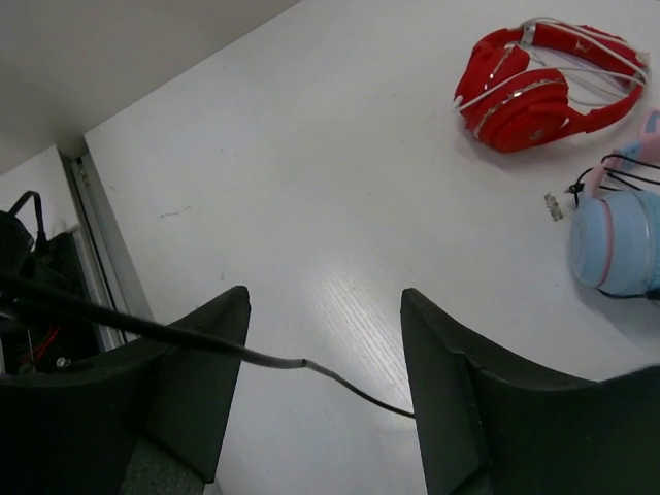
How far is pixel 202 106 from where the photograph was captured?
0.589m

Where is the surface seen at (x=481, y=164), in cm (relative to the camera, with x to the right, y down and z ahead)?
(14.9, -8.4, 42.5)

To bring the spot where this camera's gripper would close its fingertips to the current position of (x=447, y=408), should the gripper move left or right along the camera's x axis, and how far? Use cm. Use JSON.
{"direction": "right", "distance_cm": 2.8}

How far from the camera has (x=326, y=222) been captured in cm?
43.3

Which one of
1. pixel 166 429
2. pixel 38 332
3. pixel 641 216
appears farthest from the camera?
pixel 38 332

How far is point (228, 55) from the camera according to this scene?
641mm

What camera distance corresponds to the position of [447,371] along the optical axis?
82 millimetres

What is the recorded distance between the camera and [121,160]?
1.870 ft

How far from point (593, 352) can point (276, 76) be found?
51.3 centimetres

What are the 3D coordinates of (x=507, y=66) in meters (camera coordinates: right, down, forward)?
(0.161, -0.170, 0.383)

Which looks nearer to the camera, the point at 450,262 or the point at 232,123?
the point at 450,262

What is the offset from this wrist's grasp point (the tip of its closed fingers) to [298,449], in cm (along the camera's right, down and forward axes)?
(-2.7, 14.6, 17.6)

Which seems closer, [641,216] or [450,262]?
[641,216]

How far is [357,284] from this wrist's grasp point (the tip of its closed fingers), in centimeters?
24.0

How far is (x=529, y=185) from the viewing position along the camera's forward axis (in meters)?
0.399

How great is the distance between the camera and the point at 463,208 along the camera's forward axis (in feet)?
1.322

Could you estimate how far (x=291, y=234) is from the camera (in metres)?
0.435

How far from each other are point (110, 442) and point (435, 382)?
64 mm

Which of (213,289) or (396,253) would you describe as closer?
(396,253)

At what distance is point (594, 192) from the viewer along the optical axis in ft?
1.109

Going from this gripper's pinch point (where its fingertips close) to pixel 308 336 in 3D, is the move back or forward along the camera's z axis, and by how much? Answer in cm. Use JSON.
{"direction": "forward", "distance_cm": 22.2}

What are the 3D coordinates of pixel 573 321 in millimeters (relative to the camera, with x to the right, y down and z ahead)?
(191, 62, 326)

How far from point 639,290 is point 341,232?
0.255 m

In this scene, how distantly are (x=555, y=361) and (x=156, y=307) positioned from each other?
382mm

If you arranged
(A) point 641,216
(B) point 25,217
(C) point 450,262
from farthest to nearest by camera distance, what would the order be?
(B) point 25,217
(C) point 450,262
(A) point 641,216

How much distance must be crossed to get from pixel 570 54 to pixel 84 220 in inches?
25.24

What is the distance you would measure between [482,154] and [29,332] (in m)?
0.529
